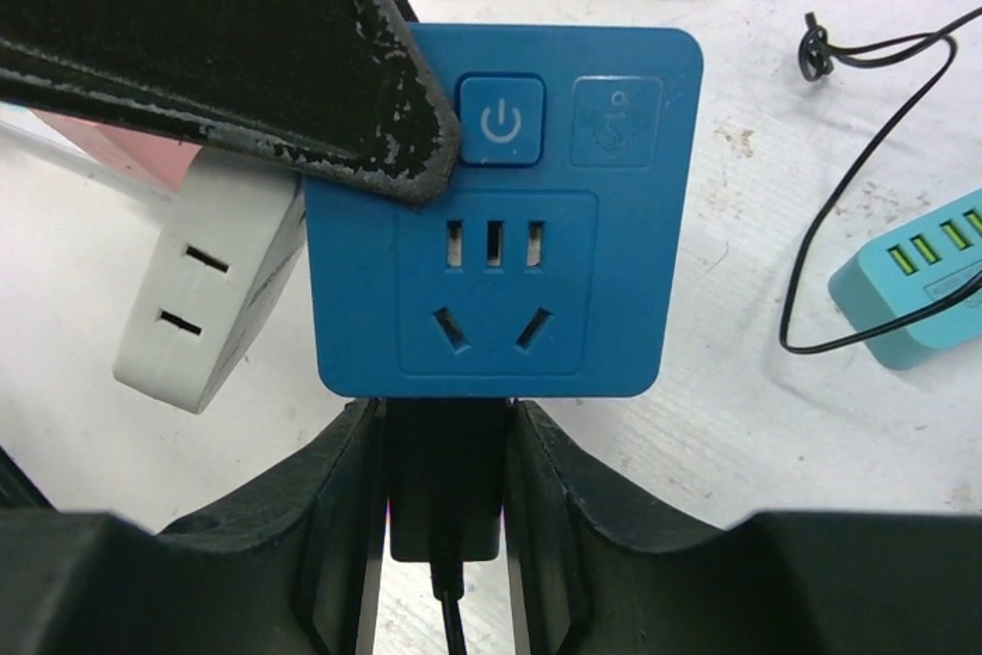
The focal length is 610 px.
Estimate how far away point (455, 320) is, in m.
0.097
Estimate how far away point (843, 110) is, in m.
0.286
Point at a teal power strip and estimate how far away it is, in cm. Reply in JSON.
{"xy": [915, 262], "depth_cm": 23.1}
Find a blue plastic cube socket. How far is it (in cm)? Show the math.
Pixel: (494, 291)
Opposite edges: (307, 208), (679, 215)
Span in the image = sqrt((679 - 307)^2 + (215 - 208)^2) = 372 px
Real span: about 5.6 cm
Distance from the camera = focal length * real span / span in the image = 610 * 5.6 / 372 = 9.2 cm
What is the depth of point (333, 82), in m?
0.079
